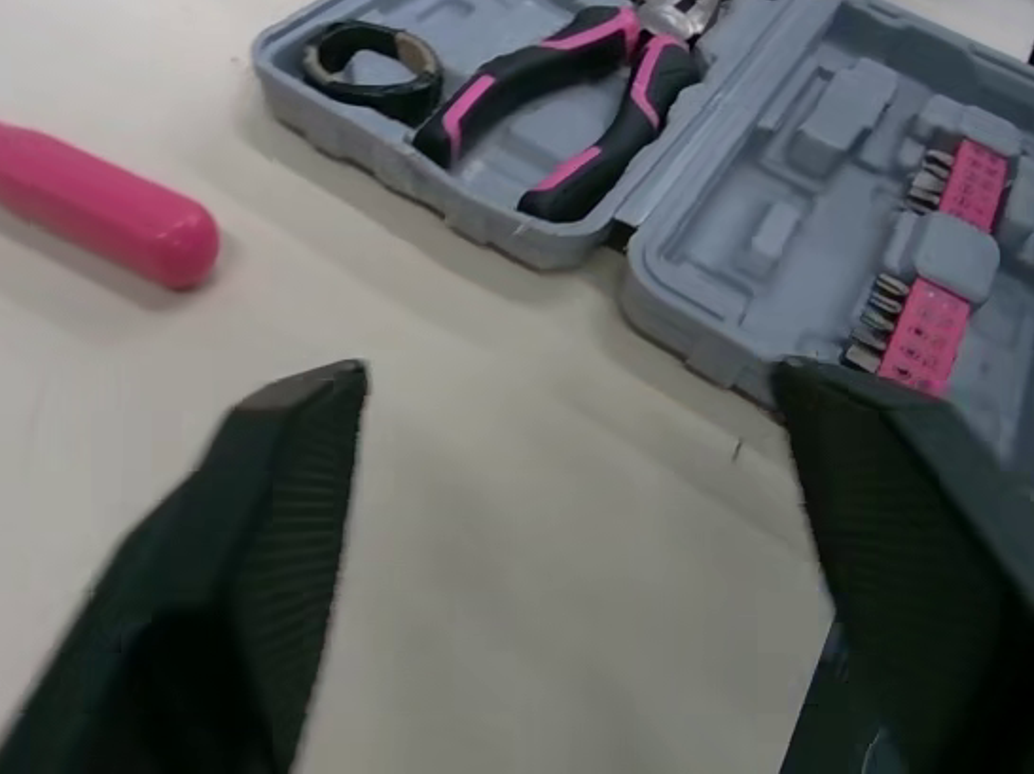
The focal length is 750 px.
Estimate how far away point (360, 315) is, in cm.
20.0
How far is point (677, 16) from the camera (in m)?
0.266
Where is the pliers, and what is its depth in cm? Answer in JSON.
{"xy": [652, 36], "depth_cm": 25.5}
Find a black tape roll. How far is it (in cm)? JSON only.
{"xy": [336, 44], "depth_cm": 22.9}
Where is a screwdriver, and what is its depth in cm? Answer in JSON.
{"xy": [129, 220], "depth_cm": 17.5}
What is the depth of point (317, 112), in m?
0.210
